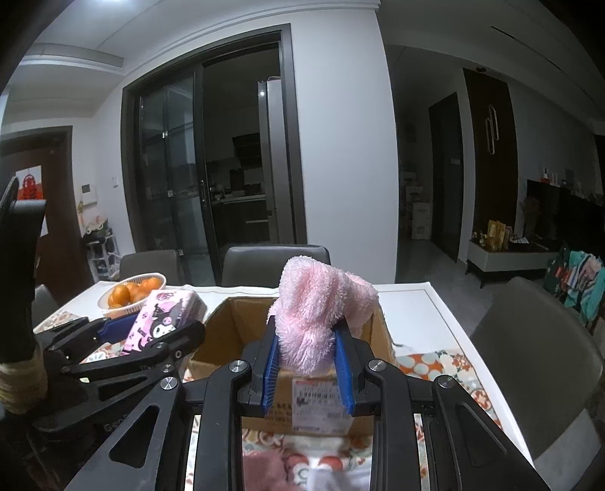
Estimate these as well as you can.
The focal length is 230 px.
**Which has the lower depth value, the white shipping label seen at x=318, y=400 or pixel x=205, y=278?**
the white shipping label seen at x=318, y=400

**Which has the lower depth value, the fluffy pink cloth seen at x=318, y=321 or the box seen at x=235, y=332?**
the fluffy pink cloth

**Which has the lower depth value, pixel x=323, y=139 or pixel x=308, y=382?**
pixel x=308, y=382

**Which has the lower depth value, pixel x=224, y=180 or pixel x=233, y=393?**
pixel x=233, y=393

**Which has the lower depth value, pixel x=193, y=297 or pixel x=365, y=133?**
pixel x=193, y=297

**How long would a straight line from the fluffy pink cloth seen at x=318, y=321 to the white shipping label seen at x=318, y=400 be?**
approximately 6.2 inches

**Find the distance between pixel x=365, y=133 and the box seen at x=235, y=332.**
approximately 50.7 inches

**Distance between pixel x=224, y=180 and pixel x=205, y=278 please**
approximately 93.3 inches

